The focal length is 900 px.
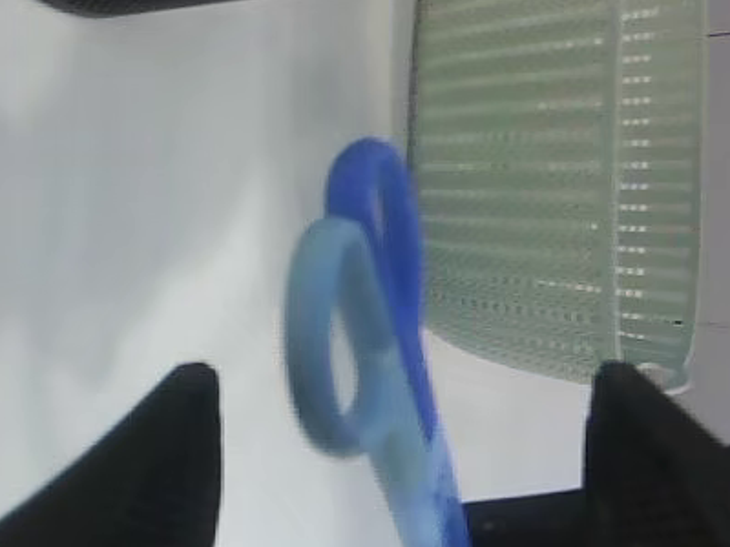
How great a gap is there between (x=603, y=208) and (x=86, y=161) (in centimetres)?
17.9

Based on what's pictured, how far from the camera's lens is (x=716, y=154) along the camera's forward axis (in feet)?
3.823

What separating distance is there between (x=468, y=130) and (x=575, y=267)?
7.1cm

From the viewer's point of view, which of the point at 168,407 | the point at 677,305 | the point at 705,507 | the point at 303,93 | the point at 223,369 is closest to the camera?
the point at 705,507

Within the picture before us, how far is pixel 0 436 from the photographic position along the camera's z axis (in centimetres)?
21.6

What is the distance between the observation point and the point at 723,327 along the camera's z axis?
46.44 inches

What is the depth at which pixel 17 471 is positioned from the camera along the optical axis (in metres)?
0.221

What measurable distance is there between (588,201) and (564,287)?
0.033m

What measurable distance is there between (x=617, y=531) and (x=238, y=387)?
0.195 m

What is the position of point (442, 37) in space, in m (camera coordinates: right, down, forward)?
(0.032, -0.098, 0.364)

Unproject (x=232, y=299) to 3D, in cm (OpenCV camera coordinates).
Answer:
(-4.1, 0.8, 28.5)

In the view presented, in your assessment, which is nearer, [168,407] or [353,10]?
[168,407]

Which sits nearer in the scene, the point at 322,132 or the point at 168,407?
the point at 168,407

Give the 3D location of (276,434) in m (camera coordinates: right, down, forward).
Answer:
(-0.030, 0.054, 0.310)

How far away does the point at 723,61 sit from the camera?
45.35 inches

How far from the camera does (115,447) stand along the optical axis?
0.318ft

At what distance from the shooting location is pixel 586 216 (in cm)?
32.2

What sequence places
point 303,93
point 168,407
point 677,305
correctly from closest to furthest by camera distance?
1. point 168,407
2. point 303,93
3. point 677,305

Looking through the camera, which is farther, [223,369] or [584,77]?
[584,77]

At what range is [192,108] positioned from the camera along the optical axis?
0.264m

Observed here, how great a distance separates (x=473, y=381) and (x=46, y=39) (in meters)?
0.287

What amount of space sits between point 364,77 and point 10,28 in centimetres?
16.1

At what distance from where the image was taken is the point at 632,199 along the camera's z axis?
46.2cm
